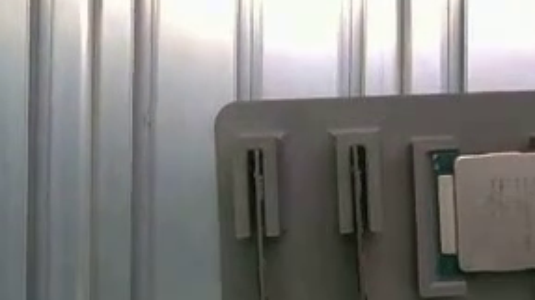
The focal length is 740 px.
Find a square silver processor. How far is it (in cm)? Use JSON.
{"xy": [507, 190], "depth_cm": 26.6}
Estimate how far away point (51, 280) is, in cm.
28.1
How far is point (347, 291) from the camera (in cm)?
27.6
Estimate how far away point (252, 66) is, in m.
0.29
